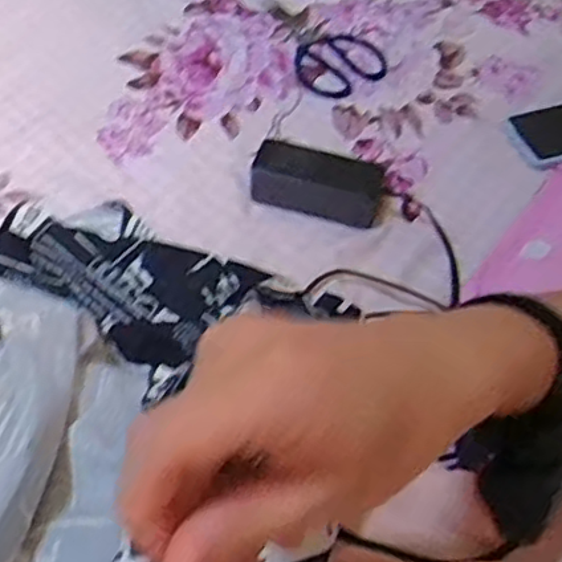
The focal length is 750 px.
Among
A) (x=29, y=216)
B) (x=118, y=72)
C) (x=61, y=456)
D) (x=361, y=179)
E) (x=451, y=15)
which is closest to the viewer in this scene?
(x=61, y=456)

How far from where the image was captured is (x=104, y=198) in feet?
2.43

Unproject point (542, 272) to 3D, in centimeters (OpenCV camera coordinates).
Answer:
(25.4, -0.9, 73.8)

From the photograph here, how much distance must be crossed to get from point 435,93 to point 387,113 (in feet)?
0.23

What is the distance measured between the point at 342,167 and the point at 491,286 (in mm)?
189

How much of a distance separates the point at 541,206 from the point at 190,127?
0.38m

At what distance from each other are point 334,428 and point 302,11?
0.83 meters

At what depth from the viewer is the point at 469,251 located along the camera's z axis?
74.9cm

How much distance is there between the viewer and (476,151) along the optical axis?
82.2cm

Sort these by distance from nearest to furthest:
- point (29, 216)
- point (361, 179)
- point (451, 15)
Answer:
point (29, 216) → point (361, 179) → point (451, 15)

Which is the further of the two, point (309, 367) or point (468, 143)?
point (468, 143)

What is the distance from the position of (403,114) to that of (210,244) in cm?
28.4

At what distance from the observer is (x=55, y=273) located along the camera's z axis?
652 mm

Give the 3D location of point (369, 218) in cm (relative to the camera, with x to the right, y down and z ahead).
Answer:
(8.9, -6.4, 75.8)

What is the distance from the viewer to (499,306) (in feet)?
1.14

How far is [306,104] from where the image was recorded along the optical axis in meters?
0.86

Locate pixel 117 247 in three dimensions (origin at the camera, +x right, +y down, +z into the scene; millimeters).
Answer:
(-154, -32, 694)

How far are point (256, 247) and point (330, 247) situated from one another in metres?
0.07

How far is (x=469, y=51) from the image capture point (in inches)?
36.39

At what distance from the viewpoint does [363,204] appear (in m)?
0.76

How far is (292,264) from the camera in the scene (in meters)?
0.72

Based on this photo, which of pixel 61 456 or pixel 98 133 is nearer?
pixel 61 456

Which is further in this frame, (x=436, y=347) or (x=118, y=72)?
(x=118, y=72)
